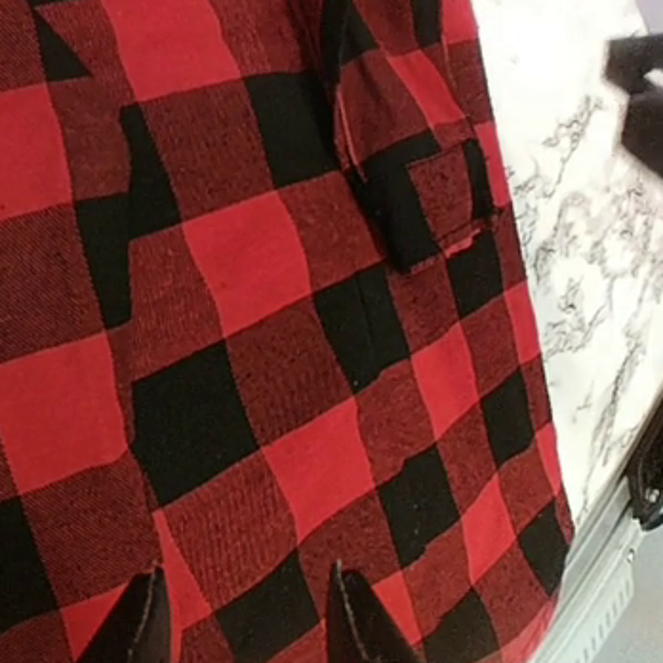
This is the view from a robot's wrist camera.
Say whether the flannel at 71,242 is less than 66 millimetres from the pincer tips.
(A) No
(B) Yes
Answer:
(A) No
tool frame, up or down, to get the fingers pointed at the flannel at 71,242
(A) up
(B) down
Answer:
(A) up
